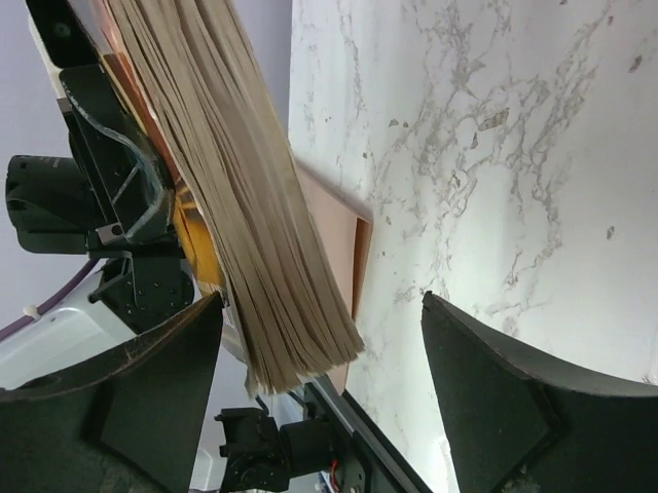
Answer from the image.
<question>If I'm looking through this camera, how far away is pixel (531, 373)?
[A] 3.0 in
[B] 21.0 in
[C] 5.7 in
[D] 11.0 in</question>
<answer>A</answer>
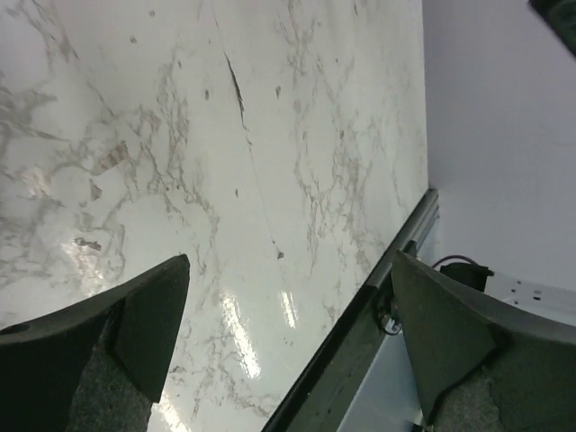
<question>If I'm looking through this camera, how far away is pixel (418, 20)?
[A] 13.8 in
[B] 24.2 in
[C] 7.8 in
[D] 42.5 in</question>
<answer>B</answer>
